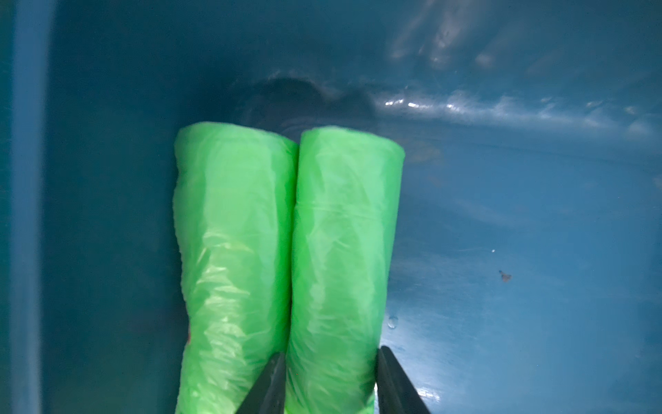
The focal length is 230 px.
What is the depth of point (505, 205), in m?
0.115
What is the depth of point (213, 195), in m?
0.078
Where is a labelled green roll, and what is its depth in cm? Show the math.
Pixel: (233, 200)
Edges: (182, 267), (290, 271)
Apparent size = sqrt((290 - 182)**2 + (271 - 267)**2) = 108 px
Real size ~ 3.9 cm
Depth = focal length * real size / apparent size = 230 * 3.9 / 108 = 8.3 cm
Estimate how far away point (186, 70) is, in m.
0.079
